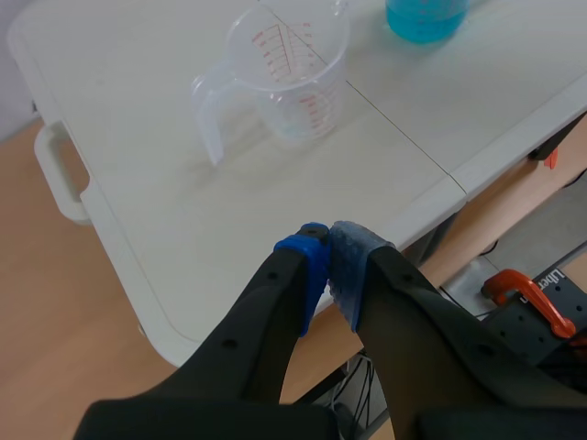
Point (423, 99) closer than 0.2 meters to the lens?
no

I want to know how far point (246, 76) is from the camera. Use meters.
0.272

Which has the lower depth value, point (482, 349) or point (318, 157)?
point (482, 349)

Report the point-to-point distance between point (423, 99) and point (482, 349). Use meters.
0.301

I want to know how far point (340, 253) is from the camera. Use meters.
0.119

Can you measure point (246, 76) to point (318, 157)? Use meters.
0.090

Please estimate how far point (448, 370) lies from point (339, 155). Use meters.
0.263

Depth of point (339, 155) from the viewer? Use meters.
0.315

